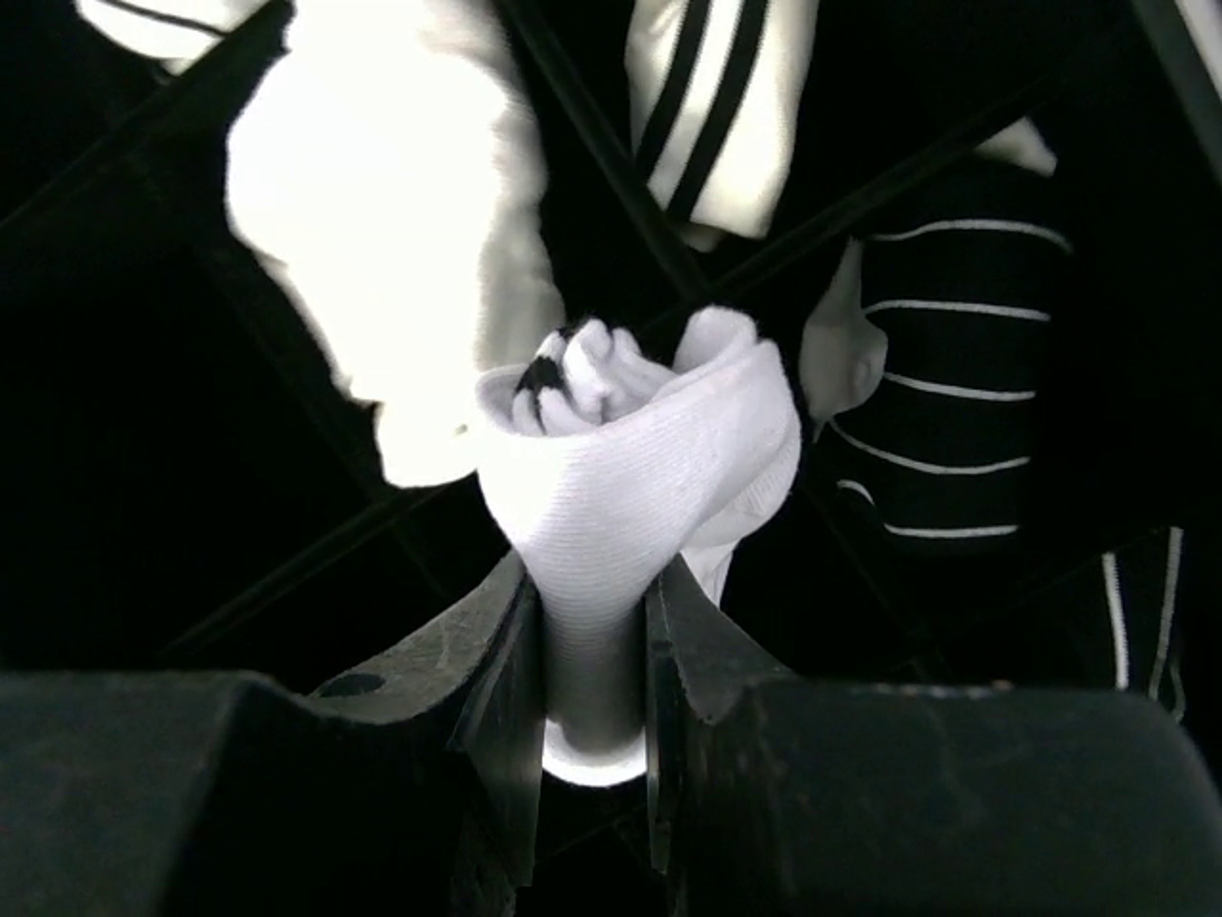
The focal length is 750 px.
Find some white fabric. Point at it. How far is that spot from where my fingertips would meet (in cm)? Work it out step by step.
Where the fingertips would meet: at (599, 548), depth ≈ 14.9 cm
White fabric: at (388, 176), depth ≈ 14.4 cm
Forward = object depth − fingertip depth = 14.4 − 14.9 = -0.5 cm
Right of the fingertips ≈ -4.1 cm
Down from the fingertips ≈ -7.2 cm
Total distance = √(forward² + right² + down²) = √((-0.5)² + (-4.1)² + (-7.2)²) = 8.3 cm
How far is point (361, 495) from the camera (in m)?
0.176
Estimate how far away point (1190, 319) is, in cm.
14.0
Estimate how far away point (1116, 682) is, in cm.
16.5
